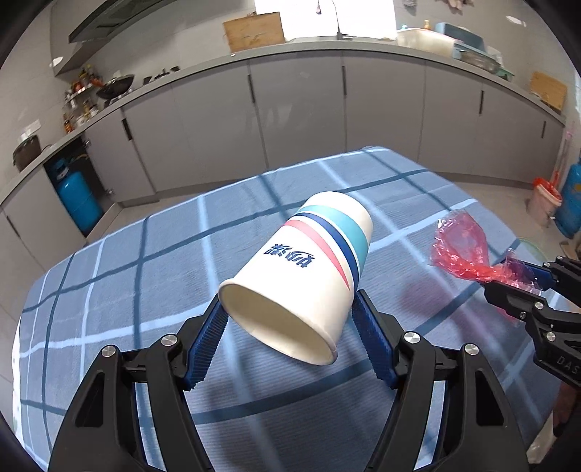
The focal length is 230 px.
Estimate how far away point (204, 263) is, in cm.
24.2
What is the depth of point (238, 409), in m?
0.131
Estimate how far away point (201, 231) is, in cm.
28.1
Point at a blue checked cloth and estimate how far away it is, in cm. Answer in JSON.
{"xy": [265, 410], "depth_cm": 13.0}
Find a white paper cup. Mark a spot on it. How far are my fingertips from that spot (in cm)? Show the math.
Where the fingertips would meet: at (287, 297), depth ~ 13.1 cm
White paper cup: at (291, 295), depth ~ 7.7 cm
Forward = object depth - fingertip depth = 7.7 - 13.1 = -5.4 cm
Right of the fingertips ~ 0.1 cm
Down from the fingertips ~ -1.5 cm
Total distance = sqrt(forward**2 + right**2 + down**2) = sqrt((-5.4)**2 + 0.1**2 + (-1.5)**2) = 5.6 cm
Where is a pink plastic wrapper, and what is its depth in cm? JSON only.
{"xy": [458, 248], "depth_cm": 11.6}
